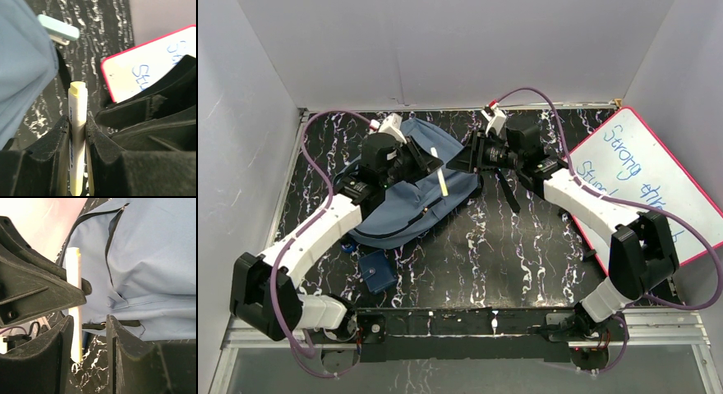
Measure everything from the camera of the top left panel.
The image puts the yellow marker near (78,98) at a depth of 11.6 cm.
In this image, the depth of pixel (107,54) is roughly 59.3 cm.
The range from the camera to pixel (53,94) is 40.6 cm.
